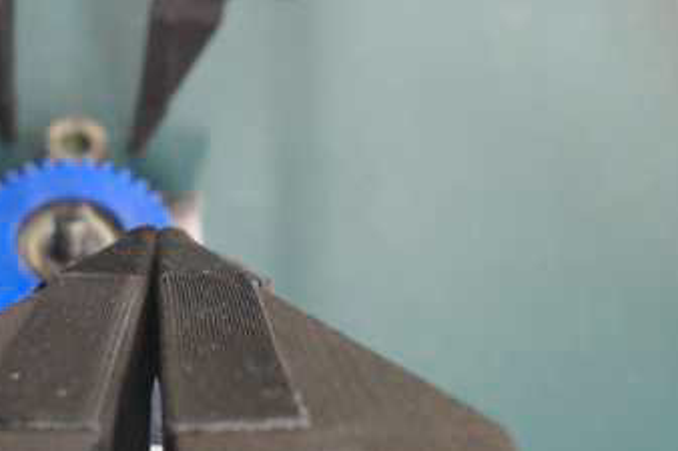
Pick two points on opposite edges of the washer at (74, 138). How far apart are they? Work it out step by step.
Actual size: about 2.3 cm
Opposite edges: (47, 138), (107, 138)
Size in pixels = 107 - 47 = 60 px
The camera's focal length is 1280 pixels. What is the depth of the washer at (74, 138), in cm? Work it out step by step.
Distance from the camera = focal length * actual size / size in pixels = 1280 * 2.3 / 60 = 49.1 cm
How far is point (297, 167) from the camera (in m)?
0.491
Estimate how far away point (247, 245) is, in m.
0.467
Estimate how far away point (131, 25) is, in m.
0.526
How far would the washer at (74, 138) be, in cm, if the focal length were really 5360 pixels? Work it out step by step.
Distance from the camera = focal length * actual size / size in pixels = 5360 * 2.3 / 60 = 205.5 cm
